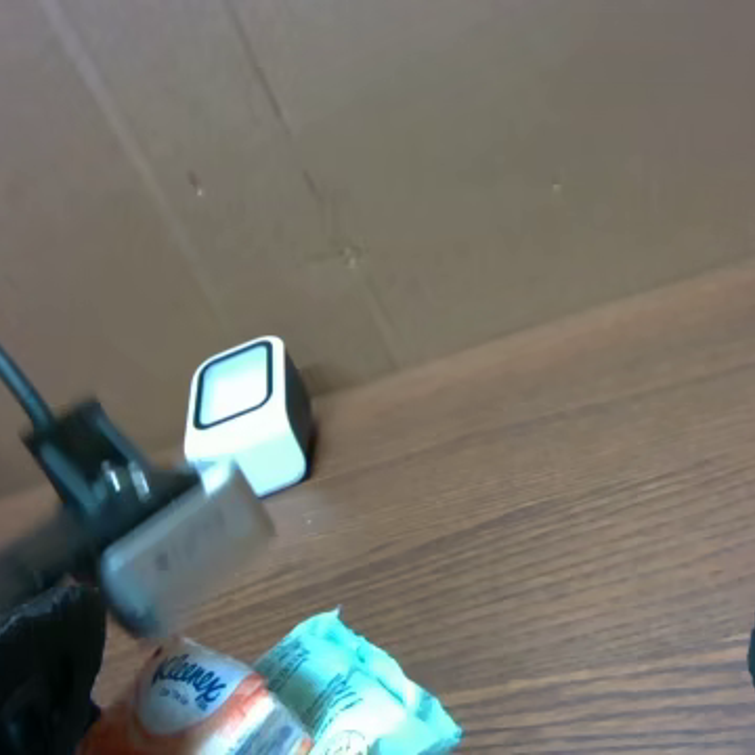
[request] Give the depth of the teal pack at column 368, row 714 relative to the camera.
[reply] 18.3cm
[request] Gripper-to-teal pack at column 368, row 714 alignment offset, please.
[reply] left by 1.7cm and down by 8.8cm
